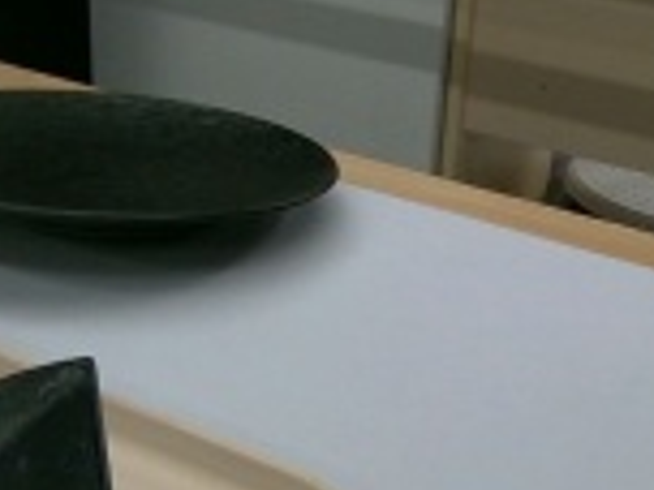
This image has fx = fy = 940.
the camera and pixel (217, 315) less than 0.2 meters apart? No
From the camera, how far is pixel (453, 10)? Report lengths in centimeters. 150.6 centimeters
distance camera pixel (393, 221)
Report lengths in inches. 17.6 inches
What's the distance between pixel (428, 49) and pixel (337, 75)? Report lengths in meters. 0.181 meters
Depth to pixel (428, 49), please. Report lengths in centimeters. 155.1 centimeters
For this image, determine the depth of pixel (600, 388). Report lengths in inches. 12.6 inches
